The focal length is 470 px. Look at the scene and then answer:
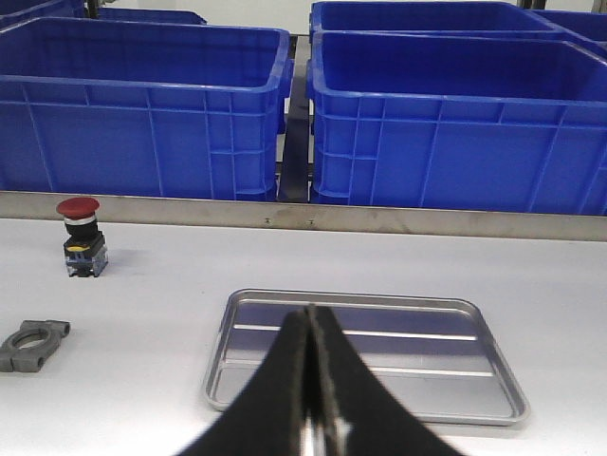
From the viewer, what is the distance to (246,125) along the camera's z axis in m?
0.546

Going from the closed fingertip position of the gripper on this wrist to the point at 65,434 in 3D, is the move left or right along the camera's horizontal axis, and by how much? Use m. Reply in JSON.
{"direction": "left", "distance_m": 0.158}

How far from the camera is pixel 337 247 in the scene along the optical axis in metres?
0.562

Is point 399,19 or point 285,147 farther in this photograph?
point 399,19

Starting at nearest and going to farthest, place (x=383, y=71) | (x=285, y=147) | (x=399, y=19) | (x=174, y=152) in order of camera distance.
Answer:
(x=174, y=152) < (x=285, y=147) < (x=383, y=71) < (x=399, y=19)

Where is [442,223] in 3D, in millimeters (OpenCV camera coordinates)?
(182, 8, 600)

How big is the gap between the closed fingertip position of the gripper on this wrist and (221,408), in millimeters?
245

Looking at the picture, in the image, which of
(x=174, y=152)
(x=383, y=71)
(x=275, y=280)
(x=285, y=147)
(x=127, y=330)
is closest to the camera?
(x=127, y=330)

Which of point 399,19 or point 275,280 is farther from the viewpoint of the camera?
point 399,19

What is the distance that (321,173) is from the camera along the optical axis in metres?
0.587

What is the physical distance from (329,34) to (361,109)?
0.300 m

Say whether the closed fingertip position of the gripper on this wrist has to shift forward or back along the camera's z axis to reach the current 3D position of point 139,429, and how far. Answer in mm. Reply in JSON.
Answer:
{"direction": "forward", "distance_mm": 201}

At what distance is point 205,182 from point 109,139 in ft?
0.400

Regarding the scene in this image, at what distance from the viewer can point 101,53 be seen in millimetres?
801

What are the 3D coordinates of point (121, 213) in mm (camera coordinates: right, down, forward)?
(-229, -5, 602)

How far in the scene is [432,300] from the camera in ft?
1.485

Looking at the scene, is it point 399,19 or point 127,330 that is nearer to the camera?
point 127,330

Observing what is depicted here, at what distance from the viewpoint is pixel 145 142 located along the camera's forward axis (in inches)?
22.09

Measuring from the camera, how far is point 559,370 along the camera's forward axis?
0.384 m

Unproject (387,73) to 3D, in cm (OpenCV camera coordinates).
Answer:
(14.8, -24.5, 80.0)

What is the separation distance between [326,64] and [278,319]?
1.683 feet

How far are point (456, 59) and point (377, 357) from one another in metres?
0.577

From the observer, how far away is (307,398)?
0.288 feet

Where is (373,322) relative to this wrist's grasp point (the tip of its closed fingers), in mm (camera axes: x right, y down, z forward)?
(64, 65, 315)

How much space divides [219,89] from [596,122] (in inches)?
16.61

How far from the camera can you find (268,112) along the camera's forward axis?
0.548 metres
